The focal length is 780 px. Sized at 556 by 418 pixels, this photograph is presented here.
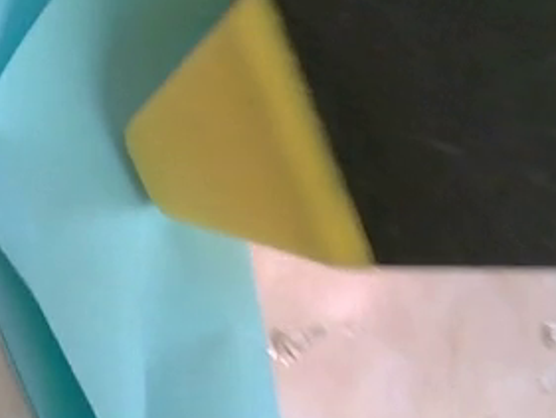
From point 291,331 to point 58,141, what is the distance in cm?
5.3

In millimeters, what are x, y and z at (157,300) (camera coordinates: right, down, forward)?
(-19, 14, 121)

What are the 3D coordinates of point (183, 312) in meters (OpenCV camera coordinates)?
(-0.015, 0.017, 0.124)

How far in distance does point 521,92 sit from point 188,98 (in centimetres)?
4.0

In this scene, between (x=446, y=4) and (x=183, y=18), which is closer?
(x=446, y=4)

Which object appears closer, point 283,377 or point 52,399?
point 52,399

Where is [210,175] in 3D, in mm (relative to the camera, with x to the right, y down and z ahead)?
(-9, -4, 103)

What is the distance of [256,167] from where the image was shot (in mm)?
94

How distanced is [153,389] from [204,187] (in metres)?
0.034

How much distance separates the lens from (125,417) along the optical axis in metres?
0.114

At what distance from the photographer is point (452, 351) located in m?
0.166

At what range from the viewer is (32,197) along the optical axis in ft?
0.360

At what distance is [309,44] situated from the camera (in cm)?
8.1

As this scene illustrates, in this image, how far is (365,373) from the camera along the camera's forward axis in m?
0.148

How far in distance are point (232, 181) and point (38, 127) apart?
33mm

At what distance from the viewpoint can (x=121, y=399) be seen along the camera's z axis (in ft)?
0.374

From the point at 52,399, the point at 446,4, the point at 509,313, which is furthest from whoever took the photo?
the point at 509,313

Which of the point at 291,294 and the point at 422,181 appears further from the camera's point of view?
the point at 291,294

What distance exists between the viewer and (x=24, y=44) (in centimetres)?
11.3

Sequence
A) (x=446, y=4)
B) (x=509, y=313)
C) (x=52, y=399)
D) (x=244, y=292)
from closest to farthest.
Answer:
(x=446, y=4)
(x=52, y=399)
(x=244, y=292)
(x=509, y=313)

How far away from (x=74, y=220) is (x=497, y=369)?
105mm

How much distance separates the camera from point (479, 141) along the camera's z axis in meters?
0.082

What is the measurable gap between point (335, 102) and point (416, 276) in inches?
3.39
